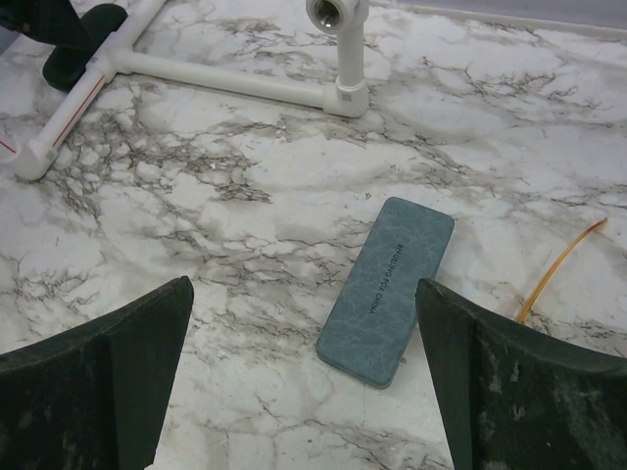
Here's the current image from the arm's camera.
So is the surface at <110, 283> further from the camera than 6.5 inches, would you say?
Yes.

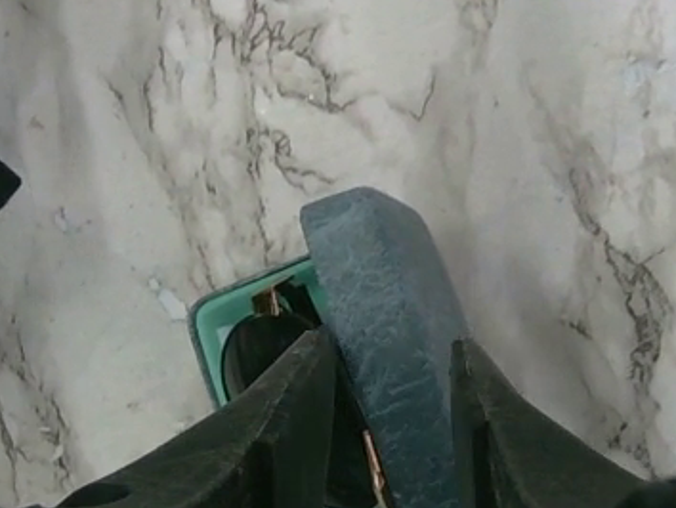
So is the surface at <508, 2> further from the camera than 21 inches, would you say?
No.

